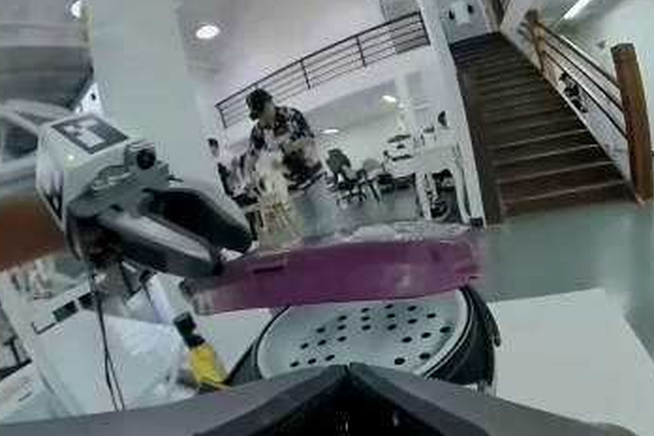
The staircase at (549, 162) or the lid at (412, 260): which one is nearer the camera?
The closer one is the lid.
0.02 m of clearance, enough for the lid at (412, 260)?
no
Based on this photo, what's the distance between the staircase at (549, 162) and the lid at (412, 260) (m)?
approx 3.10 m
